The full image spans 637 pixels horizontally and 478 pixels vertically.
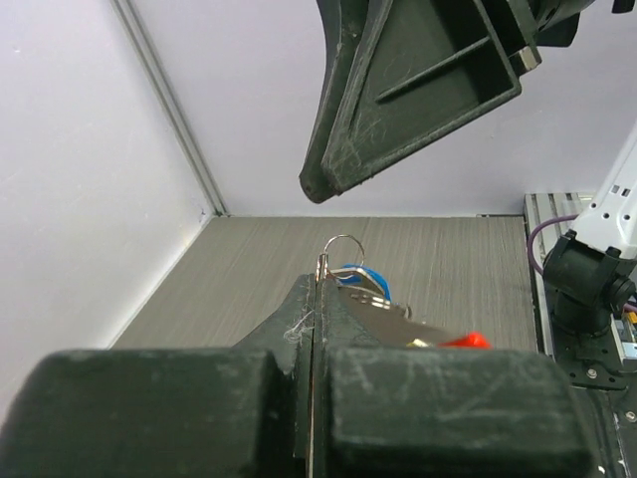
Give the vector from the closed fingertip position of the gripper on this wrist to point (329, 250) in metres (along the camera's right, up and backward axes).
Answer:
(0.025, -0.002, -0.629)

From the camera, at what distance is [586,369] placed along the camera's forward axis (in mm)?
475

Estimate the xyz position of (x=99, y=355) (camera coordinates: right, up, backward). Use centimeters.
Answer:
(-2.0, -1.0, -3.5)

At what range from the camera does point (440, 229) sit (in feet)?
2.455

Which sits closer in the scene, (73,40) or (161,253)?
(73,40)

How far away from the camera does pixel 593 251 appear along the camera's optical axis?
17.13 inches

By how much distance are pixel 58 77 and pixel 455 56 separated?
2.365ft

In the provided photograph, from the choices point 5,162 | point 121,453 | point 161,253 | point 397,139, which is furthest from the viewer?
point 161,253

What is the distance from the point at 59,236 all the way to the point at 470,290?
0.683 meters

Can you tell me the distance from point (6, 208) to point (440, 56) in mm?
667

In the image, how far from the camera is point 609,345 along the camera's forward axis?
49.1 centimetres

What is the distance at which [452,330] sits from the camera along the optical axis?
1.876 feet

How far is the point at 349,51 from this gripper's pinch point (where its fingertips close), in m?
0.100

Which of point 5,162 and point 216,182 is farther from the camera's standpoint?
point 216,182

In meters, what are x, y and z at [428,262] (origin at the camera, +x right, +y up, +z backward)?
(0.194, -0.038, -0.690)

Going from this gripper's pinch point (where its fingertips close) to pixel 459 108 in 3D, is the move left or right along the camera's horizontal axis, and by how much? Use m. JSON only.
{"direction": "right", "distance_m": 0.056}

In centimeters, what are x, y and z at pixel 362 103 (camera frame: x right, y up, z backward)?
(1.6, 4.9, -13.8)

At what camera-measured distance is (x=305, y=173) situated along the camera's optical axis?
159 mm

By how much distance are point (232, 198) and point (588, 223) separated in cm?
77.6

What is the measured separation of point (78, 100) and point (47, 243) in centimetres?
25.4

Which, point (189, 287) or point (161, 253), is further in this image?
point (161, 253)

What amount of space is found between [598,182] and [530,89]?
8.97 inches

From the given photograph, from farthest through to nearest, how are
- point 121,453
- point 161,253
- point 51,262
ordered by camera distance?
point 161,253 > point 51,262 > point 121,453

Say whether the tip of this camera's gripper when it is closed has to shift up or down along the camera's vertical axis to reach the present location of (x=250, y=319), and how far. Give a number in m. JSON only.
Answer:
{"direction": "down", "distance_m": 0.121}

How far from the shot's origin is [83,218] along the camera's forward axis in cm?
68.5

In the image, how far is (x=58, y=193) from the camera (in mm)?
644

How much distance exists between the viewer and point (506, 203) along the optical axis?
78.8 cm
